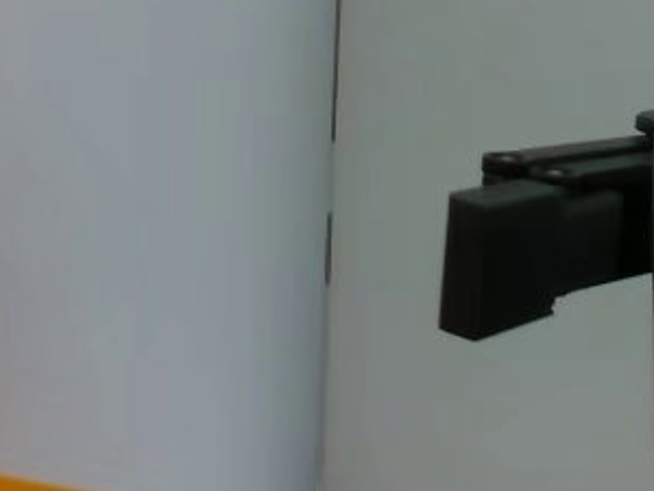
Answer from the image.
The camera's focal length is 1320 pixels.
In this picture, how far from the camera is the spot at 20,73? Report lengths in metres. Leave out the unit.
0.561

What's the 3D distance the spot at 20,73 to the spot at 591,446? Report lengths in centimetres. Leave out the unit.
38.2

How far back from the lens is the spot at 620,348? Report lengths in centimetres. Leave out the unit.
73.6

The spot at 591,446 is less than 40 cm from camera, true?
no

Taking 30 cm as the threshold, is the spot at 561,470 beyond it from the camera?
yes

